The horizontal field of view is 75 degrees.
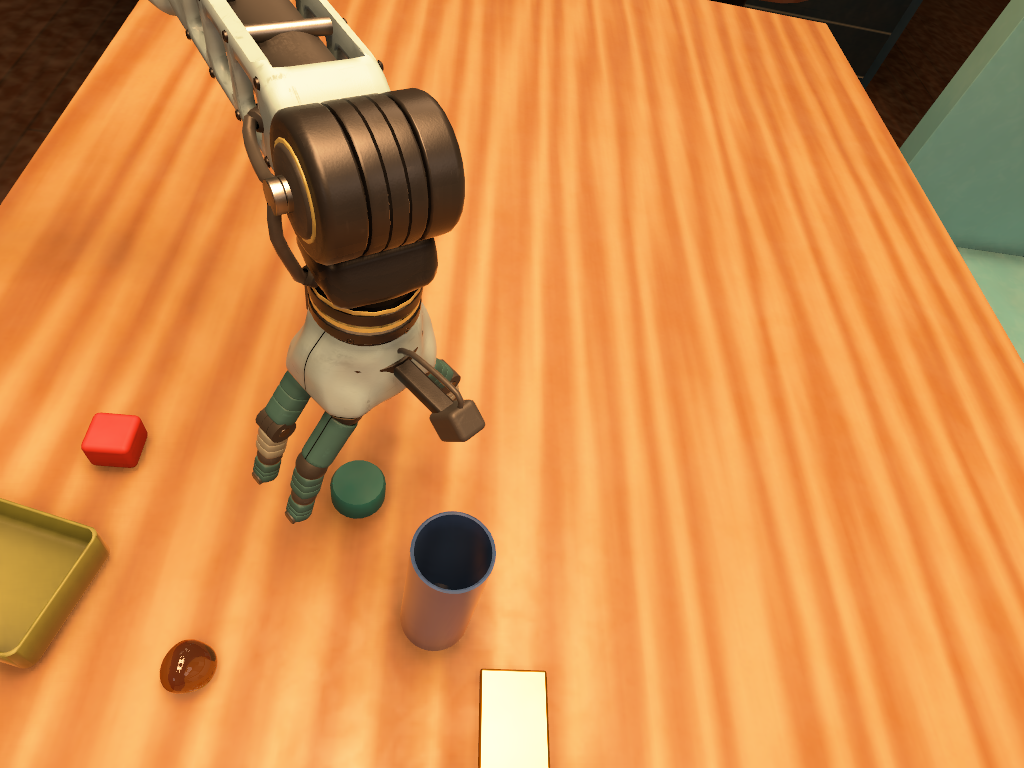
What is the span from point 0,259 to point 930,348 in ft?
3.261

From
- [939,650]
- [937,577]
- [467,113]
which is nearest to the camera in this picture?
[939,650]

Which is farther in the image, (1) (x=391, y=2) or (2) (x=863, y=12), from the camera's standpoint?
(2) (x=863, y=12)

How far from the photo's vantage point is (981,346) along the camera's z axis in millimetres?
808

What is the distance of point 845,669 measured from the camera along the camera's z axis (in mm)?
538

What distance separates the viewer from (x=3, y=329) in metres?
0.579

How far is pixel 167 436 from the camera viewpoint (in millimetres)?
549

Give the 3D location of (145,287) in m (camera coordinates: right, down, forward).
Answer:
(-0.350, -0.092, 0.633)

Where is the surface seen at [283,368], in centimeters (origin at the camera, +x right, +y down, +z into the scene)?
(-21.0, -1.4, 60.8)

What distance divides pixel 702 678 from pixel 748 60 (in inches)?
40.84

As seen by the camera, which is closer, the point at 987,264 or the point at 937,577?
the point at 937,577

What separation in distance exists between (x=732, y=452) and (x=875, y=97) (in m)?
2.855

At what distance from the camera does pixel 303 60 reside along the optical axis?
0.304 m

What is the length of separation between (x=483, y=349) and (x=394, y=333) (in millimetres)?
319

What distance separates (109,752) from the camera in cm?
41.9

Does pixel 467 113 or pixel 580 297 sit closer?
pixel 580 297

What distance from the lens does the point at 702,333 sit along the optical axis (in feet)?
2.406

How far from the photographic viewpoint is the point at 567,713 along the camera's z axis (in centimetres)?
48.1

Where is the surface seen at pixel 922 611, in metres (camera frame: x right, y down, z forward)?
(0.360, 0.200, 0.582)

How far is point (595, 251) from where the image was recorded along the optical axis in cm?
78.0

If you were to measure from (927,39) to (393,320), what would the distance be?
4011 mm

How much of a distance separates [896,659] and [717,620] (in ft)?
0.512

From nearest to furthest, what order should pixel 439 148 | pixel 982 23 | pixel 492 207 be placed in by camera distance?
pixel 439 148 → pixel 492 207 → pixel 982 23
